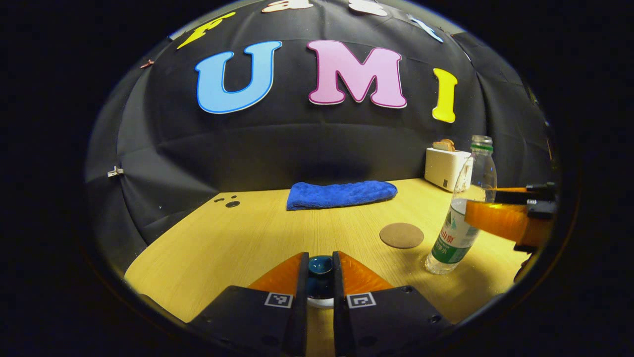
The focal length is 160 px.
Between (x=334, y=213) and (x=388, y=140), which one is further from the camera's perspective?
(x=388, y=140)

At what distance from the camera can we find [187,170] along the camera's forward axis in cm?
50.1

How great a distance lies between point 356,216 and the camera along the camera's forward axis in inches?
14.49

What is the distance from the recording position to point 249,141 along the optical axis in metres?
0.488

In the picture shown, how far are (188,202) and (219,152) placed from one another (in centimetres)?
31.5

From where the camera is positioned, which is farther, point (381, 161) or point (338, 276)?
point (381, 161)

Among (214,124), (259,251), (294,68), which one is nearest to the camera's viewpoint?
(259,251)

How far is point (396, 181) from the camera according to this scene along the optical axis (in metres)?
0.587

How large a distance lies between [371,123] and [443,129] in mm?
368

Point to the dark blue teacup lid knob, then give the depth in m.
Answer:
(320,264), 0.119 m

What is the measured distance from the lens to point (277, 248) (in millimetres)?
269

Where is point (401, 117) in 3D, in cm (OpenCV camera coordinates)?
(30.9, -26.1, 47.0)

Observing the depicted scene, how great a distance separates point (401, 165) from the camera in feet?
1.838

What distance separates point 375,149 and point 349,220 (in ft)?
1.036

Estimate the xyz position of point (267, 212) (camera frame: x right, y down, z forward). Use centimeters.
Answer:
(-14.3, 10.6, 43.3)

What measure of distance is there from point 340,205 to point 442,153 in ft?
1.447

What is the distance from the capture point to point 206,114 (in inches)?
16.13

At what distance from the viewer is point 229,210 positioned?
0.451m
